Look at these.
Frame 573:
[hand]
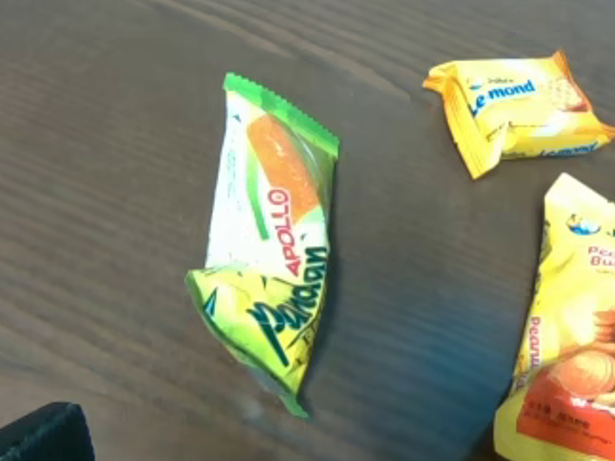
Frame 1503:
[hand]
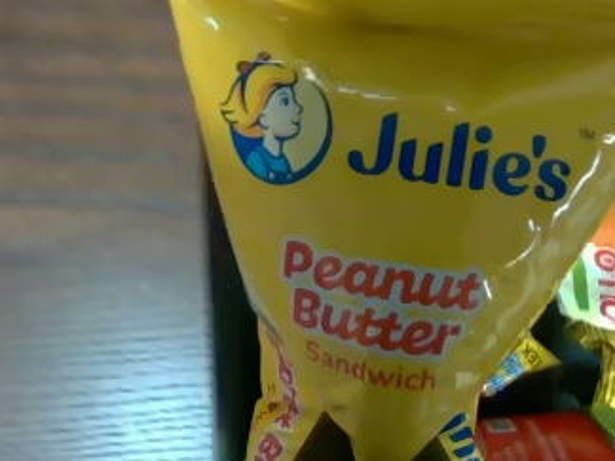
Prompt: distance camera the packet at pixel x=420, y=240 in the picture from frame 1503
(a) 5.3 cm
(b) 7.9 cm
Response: (b) 7.9 cm

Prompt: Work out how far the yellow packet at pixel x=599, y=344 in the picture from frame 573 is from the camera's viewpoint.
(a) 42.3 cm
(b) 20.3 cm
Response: (b) 20.3 cm

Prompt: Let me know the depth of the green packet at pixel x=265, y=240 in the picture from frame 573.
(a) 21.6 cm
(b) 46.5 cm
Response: (a) 21.6 cm

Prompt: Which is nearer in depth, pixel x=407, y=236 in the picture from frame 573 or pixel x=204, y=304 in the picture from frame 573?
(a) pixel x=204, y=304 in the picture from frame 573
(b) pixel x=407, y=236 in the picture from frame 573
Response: (a) pixel x=204, y=304 in the picture from frame 573

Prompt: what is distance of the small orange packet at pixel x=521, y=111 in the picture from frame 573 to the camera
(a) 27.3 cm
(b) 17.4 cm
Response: (a) 27.3 cm

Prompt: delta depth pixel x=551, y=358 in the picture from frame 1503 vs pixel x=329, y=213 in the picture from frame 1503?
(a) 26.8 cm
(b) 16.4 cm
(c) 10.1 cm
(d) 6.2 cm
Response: (c) 10.1 cm

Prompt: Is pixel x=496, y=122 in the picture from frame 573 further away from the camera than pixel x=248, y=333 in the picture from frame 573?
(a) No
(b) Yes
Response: (b) Yes

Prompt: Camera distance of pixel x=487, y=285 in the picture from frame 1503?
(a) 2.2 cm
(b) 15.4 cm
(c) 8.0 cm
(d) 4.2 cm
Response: (c) 8.0 cm

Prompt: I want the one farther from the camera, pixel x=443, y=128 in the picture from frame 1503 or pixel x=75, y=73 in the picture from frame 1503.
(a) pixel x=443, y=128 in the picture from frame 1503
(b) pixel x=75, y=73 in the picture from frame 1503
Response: (b) pixel x=75, y=73 in the picture from frame 1503

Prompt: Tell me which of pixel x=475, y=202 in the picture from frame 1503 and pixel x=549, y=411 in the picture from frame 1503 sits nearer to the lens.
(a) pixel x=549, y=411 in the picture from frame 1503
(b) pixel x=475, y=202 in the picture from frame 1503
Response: (b) pixel x=475, y=202 in the picture from frame 1503

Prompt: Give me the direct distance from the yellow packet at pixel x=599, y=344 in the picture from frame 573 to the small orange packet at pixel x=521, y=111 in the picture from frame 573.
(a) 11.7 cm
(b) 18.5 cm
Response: (a) 11.7 cm

